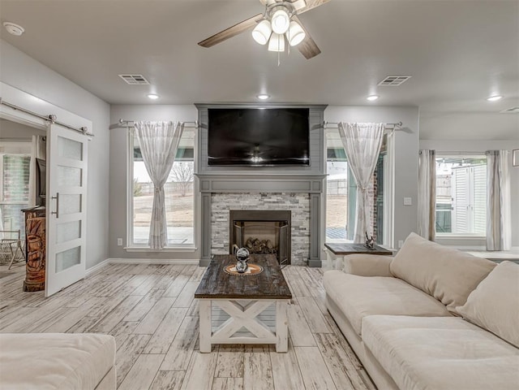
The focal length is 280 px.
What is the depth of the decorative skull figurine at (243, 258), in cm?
270.3
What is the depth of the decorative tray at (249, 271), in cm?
270.0
